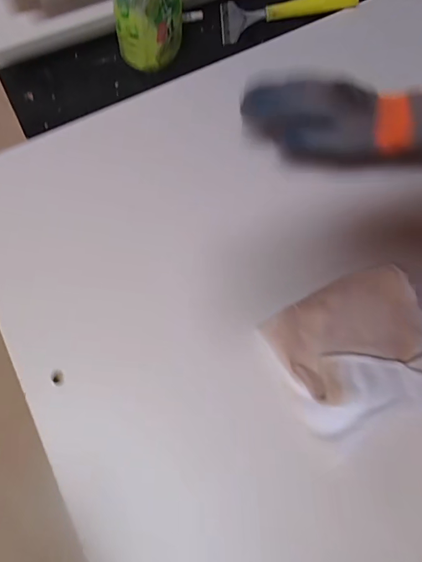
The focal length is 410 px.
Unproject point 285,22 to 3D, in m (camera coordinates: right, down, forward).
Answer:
(0.118, -0.409, 0.606)

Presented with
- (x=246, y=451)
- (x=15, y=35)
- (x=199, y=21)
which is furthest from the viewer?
(x=199, y=21)

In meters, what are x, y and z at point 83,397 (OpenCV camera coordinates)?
(-0.121, 0.107, 0.397)

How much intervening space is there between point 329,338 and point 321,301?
0.037 metres

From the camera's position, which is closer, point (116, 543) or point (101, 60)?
point (116, 543)

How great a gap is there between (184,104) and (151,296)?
275mm

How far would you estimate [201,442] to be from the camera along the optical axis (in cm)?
40.2

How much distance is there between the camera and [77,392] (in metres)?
0.397

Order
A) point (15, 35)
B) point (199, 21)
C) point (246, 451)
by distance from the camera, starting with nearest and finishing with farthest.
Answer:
point (246, 451)
point (15, 35)
point (199, 21)

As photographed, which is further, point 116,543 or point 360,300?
point 360,300

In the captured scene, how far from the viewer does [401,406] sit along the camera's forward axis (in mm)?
390

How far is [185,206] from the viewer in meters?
0.511

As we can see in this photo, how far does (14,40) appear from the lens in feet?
1.696

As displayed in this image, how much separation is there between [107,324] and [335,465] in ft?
0.799

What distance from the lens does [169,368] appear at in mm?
421

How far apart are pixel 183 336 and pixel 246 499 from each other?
0.483ft

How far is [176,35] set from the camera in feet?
1.729

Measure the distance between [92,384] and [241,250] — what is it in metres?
0.216

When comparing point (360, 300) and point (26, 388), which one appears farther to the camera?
point (360, 300)

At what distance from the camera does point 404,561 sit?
38.4cm

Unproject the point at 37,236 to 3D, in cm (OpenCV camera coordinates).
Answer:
(-20.3, -5.2, 46.0)

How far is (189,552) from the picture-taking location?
373 mm

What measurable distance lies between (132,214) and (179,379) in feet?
0.667
